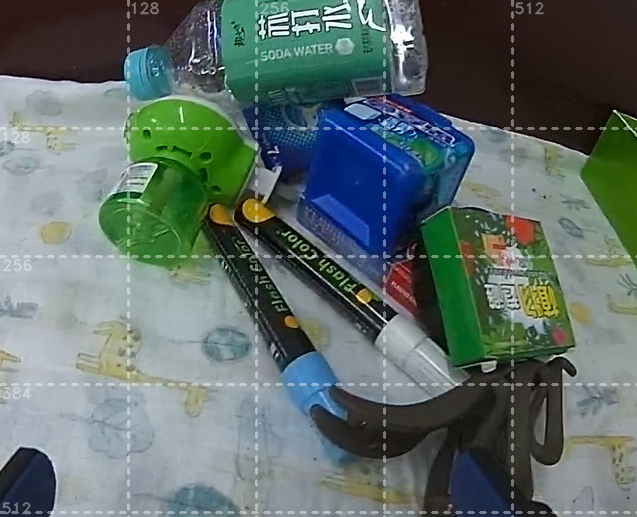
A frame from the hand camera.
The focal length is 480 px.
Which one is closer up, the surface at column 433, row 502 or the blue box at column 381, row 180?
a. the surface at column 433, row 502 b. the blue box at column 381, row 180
a.
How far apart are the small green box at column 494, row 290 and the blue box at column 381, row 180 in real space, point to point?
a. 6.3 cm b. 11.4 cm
a.
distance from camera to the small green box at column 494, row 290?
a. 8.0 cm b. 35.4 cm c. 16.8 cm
c.
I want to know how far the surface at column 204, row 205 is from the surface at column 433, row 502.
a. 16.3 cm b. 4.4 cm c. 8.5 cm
a.
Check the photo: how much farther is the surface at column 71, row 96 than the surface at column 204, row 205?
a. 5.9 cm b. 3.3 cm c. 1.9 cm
a.
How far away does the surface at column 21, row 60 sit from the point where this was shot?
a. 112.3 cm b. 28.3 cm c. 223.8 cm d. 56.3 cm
b.
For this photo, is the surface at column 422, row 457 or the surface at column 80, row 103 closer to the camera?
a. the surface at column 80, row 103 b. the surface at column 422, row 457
b.
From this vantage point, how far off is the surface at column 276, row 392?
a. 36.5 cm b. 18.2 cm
b.
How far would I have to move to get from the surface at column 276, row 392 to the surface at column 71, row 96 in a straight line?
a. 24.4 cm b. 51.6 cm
a.
